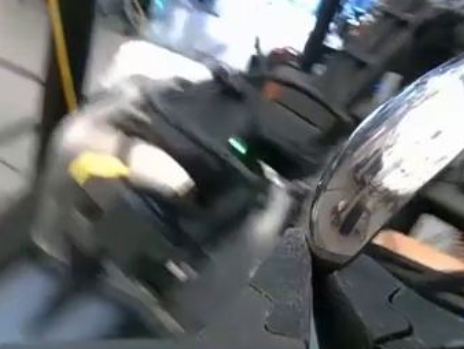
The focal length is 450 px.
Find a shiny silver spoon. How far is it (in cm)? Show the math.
Position in the image: (405, 151)
Endpoints: (369, 116), (431, 180)
Apparent size = sqrt((431 - 369)^2 + (180 - 116)^2) = 89 px
Physical size: about 1.8 cm
Depth = focal length * physical size / apparent size = 450 * 1.8 / 89 = 9.1 cm
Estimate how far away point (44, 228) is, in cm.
48.1
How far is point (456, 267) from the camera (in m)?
0.81
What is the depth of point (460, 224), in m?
0.94
